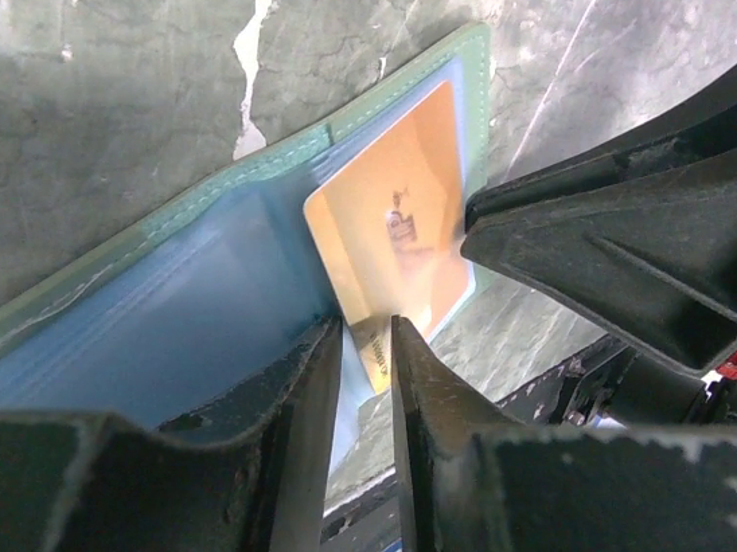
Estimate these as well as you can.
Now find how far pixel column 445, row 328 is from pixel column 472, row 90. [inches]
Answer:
3.7 inches
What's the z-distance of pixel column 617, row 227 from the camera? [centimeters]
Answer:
14.3 centimeters
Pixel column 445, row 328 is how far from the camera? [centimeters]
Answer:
20.9 centimeters
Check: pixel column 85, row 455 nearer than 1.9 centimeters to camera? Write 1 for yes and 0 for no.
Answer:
0
